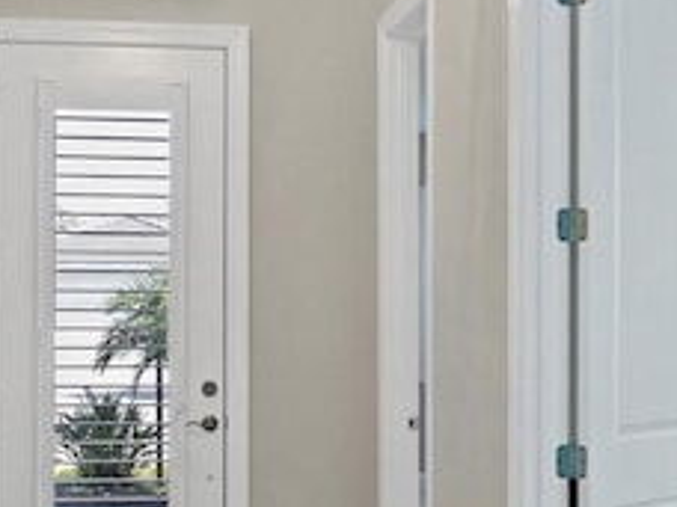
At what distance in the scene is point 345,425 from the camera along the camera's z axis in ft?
18.3

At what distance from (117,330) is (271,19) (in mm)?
1340

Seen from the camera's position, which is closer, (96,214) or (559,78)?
(559,78)

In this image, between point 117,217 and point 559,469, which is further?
point 117,217

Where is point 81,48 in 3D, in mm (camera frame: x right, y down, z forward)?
(-973, -776, 5501)

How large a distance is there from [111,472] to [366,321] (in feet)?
3.72

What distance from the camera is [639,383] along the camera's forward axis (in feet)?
12.0

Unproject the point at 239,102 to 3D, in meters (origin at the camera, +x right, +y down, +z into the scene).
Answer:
(-0.38, -0.58, 5.53)

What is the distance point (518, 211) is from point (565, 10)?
0.52 m

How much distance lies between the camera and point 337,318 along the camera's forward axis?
5586 millimetres

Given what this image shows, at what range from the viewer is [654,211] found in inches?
145

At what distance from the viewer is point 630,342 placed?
3.63m

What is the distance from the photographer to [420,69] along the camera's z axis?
5535mm

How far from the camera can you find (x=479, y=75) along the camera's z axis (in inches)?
158

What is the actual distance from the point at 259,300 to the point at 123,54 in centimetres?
107

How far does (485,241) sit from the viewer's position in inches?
156

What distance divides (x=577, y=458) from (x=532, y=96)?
904 millimetres

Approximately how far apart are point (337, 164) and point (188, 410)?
1111mm

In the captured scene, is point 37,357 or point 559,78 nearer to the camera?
point 559,78

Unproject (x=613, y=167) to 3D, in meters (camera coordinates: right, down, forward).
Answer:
(0.69, -0.22, 3.60)

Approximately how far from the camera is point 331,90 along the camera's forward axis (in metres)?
5.62
